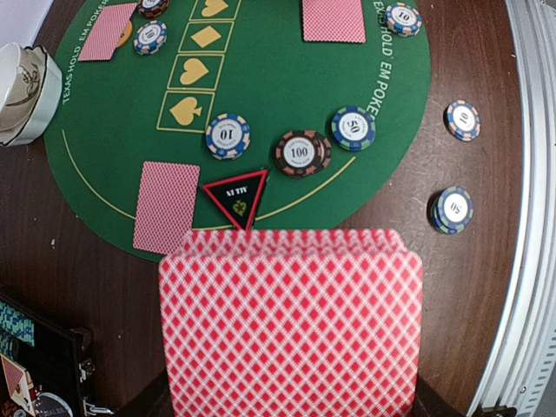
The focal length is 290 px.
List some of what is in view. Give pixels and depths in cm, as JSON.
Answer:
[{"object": "pink deck", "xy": [291, 334], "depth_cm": 6.2}]

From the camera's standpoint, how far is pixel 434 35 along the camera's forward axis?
0.26 metres

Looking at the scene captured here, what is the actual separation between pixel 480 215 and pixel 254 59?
10.95 inches

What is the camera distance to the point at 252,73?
10.37 inches

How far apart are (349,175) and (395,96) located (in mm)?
94

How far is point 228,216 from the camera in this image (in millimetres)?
253

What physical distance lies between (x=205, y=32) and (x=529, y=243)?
1.396 ft

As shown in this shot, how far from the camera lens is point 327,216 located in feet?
0.85

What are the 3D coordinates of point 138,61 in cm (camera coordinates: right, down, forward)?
(-16.7, -17.7, 27.2)

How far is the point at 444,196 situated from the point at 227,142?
0.667 ft

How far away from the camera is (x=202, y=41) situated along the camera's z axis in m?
0.27

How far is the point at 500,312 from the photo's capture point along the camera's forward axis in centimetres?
24.8

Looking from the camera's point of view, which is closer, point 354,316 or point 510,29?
point 354,316

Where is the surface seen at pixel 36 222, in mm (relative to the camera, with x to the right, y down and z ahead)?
(-318, 7, 281)

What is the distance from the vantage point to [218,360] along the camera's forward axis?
0.06 metres

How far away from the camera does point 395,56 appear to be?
0.26m

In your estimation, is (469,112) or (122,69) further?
(122,69)
